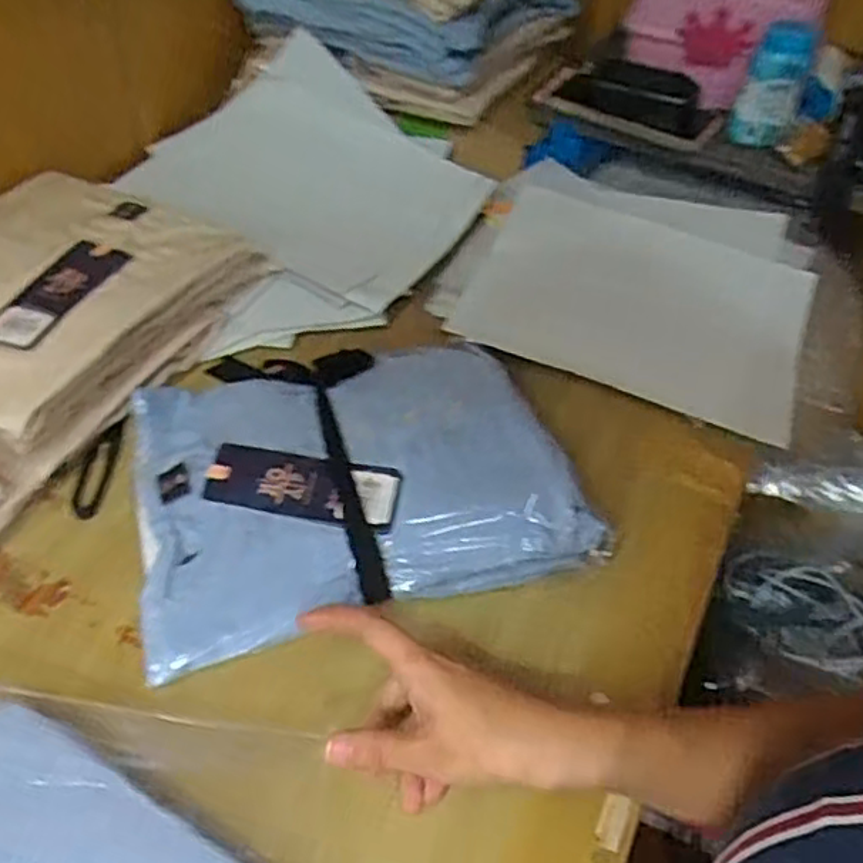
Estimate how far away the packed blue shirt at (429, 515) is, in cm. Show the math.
Edges: (142, 661), (611, 529)
Actual size ≈ 31.2 cm
Size in pixels = √((611 − 142)² + (661 − 529)²) = 487 px
Focal length ≈ 800 px
Depth = focal length × actual size ÷ size in pixels = 800 × 31.2 ÷ 487 = 51.3 cm
